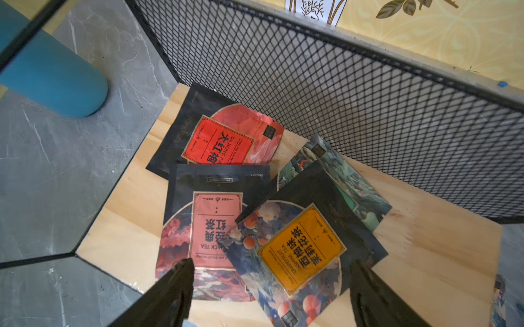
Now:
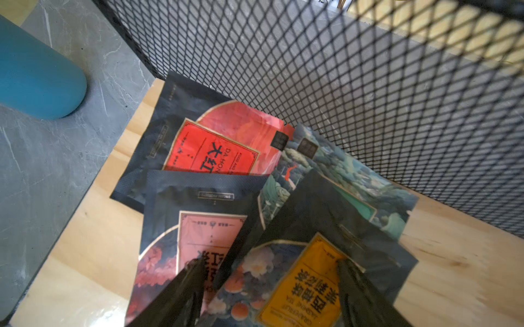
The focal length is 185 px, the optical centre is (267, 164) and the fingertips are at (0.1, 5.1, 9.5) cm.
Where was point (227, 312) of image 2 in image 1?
[241, 240]
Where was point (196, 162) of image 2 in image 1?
[209, 145]
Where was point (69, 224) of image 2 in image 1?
[116, 187]
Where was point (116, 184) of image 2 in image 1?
[150, 158]
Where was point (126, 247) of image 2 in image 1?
[158, 202]
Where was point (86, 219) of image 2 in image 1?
[129, 182]
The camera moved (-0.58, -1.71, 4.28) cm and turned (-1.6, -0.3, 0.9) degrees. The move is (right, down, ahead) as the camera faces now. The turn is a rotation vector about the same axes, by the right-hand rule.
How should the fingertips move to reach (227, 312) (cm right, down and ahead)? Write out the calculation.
In image 1: (241, 240)
Lens distortion: small
Without the rotation = (241, 240) rotated by (1.6, 0.3, -0.9) degrees = (243, 234)
Disparity in y = 234 - 312 = -78 px
Pixels from centre = 234 - 164 = 70 px
Depth = (focal length * move down - pixels from centre * move ahead) / disparity = (185 * (-1.71) - 70 * 4.28) / (-78) = (-316.35 - 299.6) / (-78) = -615.95 / (-78) = 7.9 cm
Right of the camera: about -1.7 cm
Down from the camera: about 5.9 cm
From the fingertips = (right, down, depth) - fingertips = (-1.7, 5.9, 7.9) - (0.1, 5.1, 9.5) = (-1.8, 0.8, -1.6) cm
Between the fingers? yes
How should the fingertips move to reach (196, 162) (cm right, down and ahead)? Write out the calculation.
In image 1: (209, 145)
Lens distortion: small
Without the rotation = (209, 145) rotated by (1.6, 0.3, -0.9) degrees = (210, 141)
Disparity in y = 141 - 162 = -21 px
Pixels from centre = 141 - 164 = -23 px
Depth = (focal length * move down - pixels from centre * move ahead) / disparity = (185 * (-1.71) - (-23) * 4.28) / (-21) = (-316.35 - (-98.44)) / (-21) = -217.91 / (-21) = 10.4 cm
Right of the camera = (x - centre x) * depth / focal length = (196 - 267) * 10.4 / 185 = -4.0 cm
Down from the camera = (y - centre y) * depth / focal length = (162 - 164) * 10.4 / 185 = -0.1 cm
From the fingertips = (right, down, depth) - fingertips = (-4.0, -0.1, 10.4) - (0.1, 5.1, 9.5) = (-4.1, -5.2, 0.9) cm
Between the fingers? no
